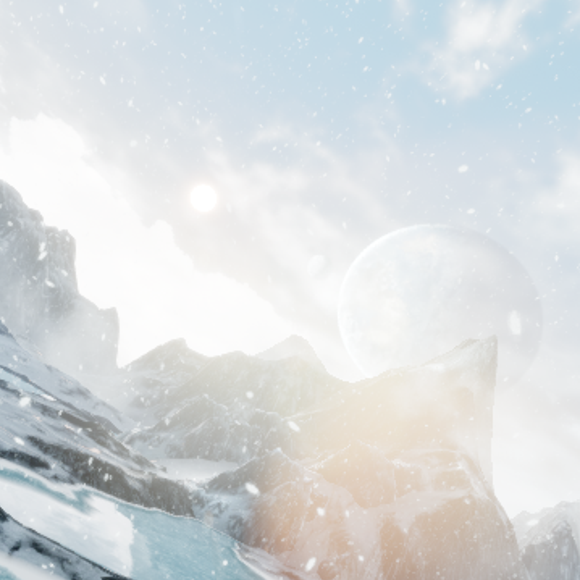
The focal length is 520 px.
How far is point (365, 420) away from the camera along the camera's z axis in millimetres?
57376

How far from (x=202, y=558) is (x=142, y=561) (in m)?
6.36

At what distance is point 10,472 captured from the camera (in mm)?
16424

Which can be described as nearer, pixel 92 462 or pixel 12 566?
pixel 12 566

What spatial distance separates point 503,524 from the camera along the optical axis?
3887 centimetres

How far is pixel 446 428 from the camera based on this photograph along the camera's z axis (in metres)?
53.4

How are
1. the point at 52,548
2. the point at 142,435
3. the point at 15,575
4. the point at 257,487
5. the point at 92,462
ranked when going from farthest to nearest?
the point at 142,435 > the point at 257,487 > the point at 92,462 > the point at 52,548 > the point at 15,575

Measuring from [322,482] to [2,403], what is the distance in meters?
23.2

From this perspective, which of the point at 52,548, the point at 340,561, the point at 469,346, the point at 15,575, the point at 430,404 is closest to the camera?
the point at 15,575

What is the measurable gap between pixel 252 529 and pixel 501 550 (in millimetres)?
19090

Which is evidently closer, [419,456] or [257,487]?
[257,487]

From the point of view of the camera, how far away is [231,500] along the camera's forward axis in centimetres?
3242

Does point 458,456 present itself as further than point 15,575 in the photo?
Yes

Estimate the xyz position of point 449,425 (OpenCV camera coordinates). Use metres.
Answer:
(16.66, 14.33, 53.74)

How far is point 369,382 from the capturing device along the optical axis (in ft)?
220

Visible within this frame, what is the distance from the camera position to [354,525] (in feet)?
116

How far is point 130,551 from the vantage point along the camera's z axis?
53.2 feet

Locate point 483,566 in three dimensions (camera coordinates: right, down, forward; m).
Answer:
(13.24, 18.98, 34.80)

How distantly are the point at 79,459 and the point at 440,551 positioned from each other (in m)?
25.7

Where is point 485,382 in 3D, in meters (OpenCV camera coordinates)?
(24.60, 11.83, 65.31)

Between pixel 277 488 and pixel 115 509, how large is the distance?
615 inches

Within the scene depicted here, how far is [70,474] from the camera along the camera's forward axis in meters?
20.3

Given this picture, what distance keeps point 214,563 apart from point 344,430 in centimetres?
3604
